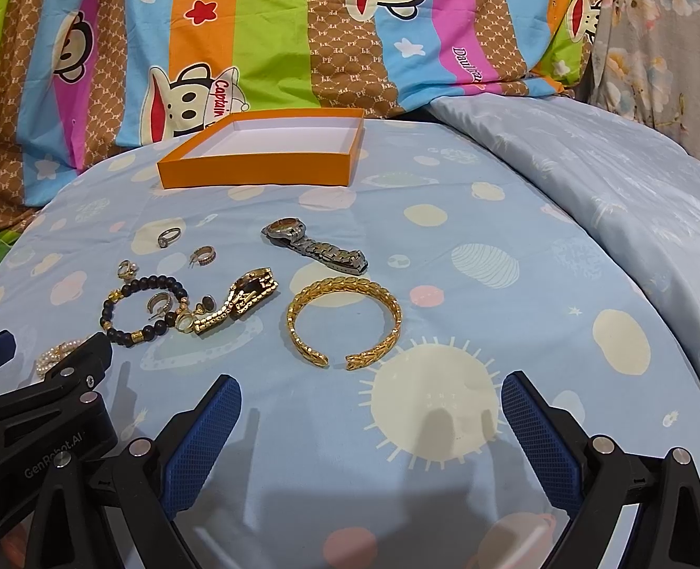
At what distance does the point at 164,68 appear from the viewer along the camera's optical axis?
1.420 feet

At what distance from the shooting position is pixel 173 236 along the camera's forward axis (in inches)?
9.47

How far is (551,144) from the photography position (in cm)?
34.2

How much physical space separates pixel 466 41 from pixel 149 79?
686 millimetres

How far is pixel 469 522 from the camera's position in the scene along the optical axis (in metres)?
0.098

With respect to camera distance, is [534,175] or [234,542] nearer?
[234,542]

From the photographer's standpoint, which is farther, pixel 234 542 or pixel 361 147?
pixel 361 147

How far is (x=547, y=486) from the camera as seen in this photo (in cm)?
6.5

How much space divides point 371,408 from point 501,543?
85 millimetres

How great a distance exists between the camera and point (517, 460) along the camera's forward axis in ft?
0.375

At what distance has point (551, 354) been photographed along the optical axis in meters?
0.154

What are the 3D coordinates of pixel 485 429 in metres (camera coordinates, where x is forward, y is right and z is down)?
(0.128, 0.060, 0.066)

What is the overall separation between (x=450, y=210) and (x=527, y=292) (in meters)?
0.105

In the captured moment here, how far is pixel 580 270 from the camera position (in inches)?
8.08

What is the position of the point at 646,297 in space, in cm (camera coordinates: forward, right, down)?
(18.2, 23.9, 1.0)

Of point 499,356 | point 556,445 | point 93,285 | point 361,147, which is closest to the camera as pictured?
point 556,445

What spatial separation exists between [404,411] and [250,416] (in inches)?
2.76
